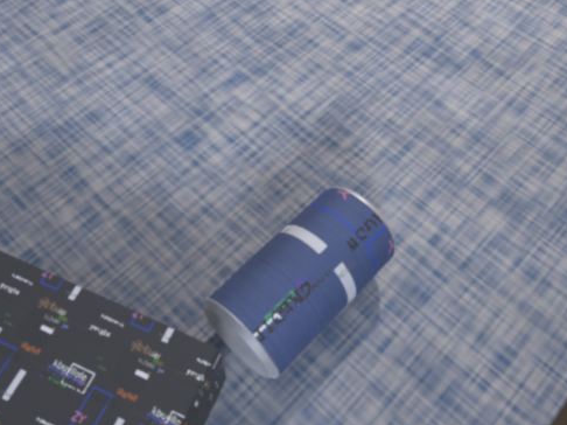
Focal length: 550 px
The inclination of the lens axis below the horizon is 60 degrees.
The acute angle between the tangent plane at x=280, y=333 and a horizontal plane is 40 degrees.
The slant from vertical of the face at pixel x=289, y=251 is 72 degrees.
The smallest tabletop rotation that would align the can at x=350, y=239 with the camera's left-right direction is 46 degrees.
